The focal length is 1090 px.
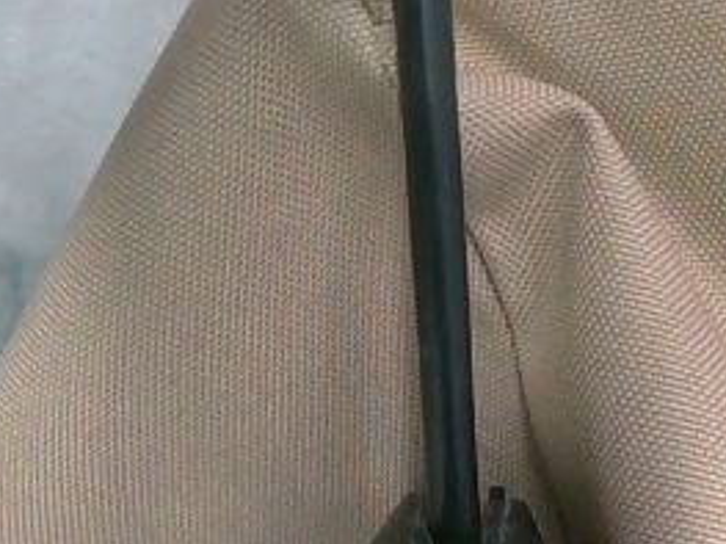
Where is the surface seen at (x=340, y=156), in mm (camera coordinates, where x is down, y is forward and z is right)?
(-13, 127, -2)

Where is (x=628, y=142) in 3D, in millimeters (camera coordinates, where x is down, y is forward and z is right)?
(-15, 127, 31)

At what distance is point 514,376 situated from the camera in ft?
0.417

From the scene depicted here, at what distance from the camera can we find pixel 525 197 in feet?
0.408

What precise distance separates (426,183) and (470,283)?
0.053 ft

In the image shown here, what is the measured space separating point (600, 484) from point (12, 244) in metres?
0.142

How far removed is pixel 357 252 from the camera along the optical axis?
0.130 m

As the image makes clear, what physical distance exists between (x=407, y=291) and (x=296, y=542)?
3.7cm

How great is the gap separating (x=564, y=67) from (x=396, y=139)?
2.3cm

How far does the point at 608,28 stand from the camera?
0.128 meters

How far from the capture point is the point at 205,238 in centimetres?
13.6

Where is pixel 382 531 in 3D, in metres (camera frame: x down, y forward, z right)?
(0.031, 0.129, 0.002)

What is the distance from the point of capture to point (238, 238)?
13.4cm

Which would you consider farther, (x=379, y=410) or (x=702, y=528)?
(x=379, y=410)

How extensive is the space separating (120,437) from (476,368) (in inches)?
1.90

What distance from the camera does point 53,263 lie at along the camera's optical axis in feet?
0.473

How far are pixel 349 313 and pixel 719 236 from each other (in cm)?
4.4

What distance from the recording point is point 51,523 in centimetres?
14.5

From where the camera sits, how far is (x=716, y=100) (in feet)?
0.403
